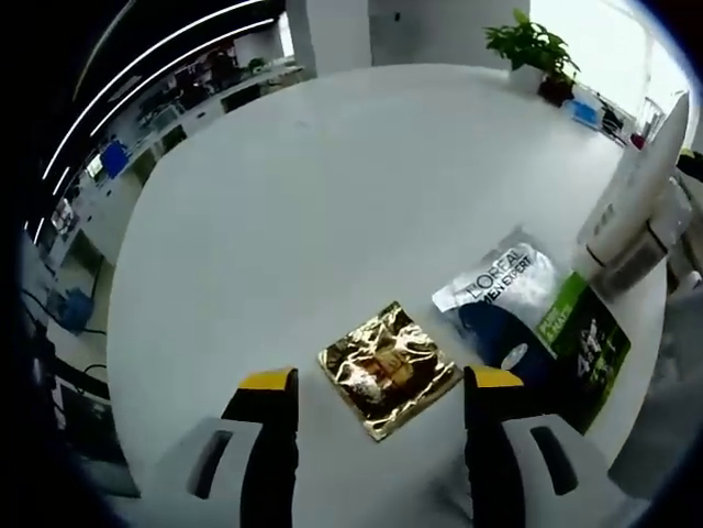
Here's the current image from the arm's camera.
Operator: What is the distance between the camera and the point at (352, 342), in centimetres?
Robot: Roughly 13.6 cm
Operator: farther from camera: the point at (377, 461) than the point at (469, 131)? Write 1 for yes and 0 for no.
Robot: 0
Operator: From this vantage point, how far off is the point at (376, 408), in centimetres?
Robot: Roughly 11.4 cm
Operator: Let me know the depth of the point at (389, 184). Give it in centimetres.
Robot: Roughly 21.4 cm
Operator: What's the depth of the point at (183, 354) in this frame, in centimetres?
Robot: Roughly 13.3 cm
Operator: Give the depth of the point at (274, 215) relative to the camera. Give it in centimetres.
Robot: Roughly 20.6 cm
